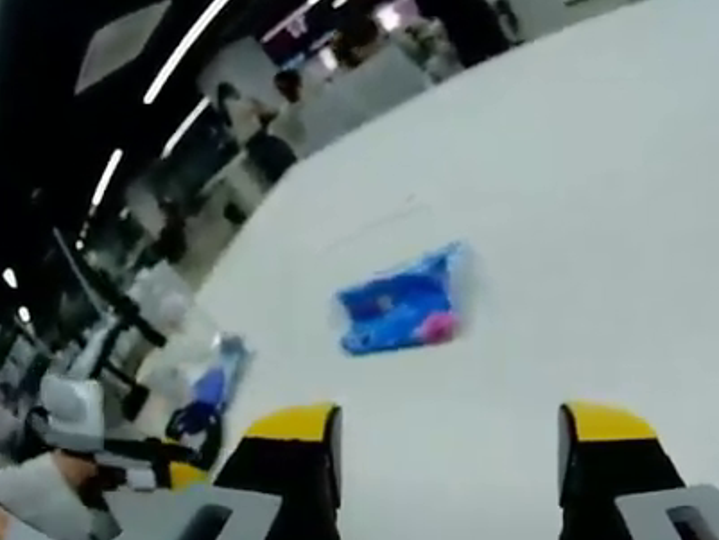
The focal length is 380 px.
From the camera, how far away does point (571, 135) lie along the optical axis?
378 millimetres

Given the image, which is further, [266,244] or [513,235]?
[266,244]

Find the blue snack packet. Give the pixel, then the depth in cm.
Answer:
(402, 302), 36.0 cm

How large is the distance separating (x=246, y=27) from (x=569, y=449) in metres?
5.502

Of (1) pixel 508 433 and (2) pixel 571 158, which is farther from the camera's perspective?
(2) pixel 571 158

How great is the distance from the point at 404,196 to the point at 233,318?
373mm

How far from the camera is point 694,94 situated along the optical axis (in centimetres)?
26.8

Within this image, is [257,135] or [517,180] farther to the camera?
[257,135]

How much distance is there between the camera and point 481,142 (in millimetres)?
516

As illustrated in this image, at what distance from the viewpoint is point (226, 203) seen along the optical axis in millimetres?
5132

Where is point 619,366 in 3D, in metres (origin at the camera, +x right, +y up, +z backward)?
(0.154, -0.064, -0.186)

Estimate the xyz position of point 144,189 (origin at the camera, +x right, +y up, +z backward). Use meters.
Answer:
(-3.195, 1.055, -4.813)

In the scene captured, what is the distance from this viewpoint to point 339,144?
1107 mm

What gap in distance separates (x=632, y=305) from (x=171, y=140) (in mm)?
5658

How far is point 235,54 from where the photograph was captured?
439.1 centimetres

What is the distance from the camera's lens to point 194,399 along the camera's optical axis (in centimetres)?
53.0

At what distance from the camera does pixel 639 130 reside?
0.988ft

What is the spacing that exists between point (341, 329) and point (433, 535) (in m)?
0.250
